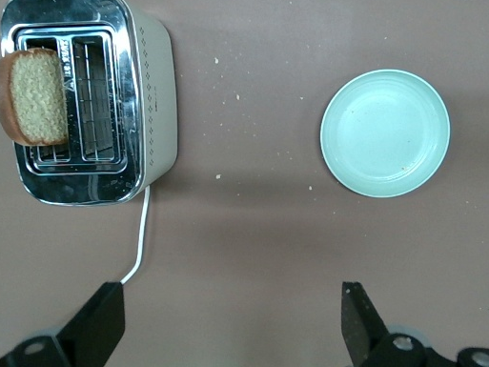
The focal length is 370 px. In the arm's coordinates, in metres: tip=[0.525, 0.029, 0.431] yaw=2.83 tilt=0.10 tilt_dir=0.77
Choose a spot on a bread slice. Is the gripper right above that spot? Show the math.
Bread slice: pixel (30, 97)
Where the gripper would land: (263, 141)
Offset right in the picture ≈ -0.236 m
Offset up in the picture ≈ 0.081 m
Picture right, in the arm's axes = (cos(yaw), sin(yaw)) = (cos(2.83), sin(2.83)) = (-0.952, 0.307)
Picture up, in the arm's axes = (-sin(yaw), cos(yaw)) = (-0.307, -0.952)
Move = offset right × picture right + offset up × picture up = -0.236 × (-0.952, 0.307) + 0.081 × (-0.307, -0.952) = (0.200, -0.150) m
New position = tip + move = (0.525, 0.029) + (0.200, -0.150) = (0.725, -0.121) m
Distance to move = √(0.200² + (-0.150)²) = 0.250 m
Lined up (within 0.02 m)? 0.250 ≥ 0.02, so no
